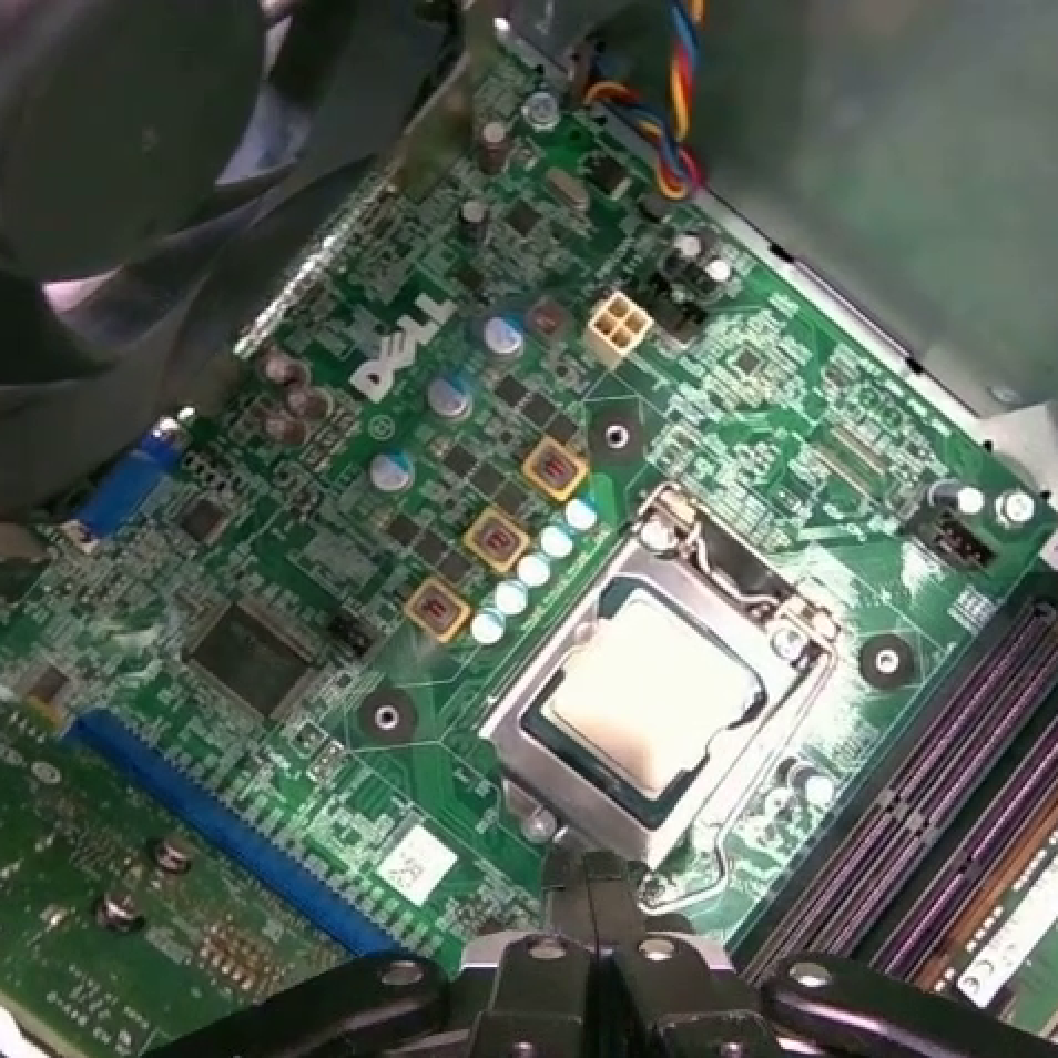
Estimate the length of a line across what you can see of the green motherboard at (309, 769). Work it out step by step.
Real size ≈ 18.6 cm
Edges: (25, 1016), (833, 316)
Size in pixels = √((833 − 25)² + (1016 − 316)²) = 1069 px
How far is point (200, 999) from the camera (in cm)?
12.8
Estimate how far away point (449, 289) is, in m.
0.185
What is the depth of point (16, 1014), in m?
0.106
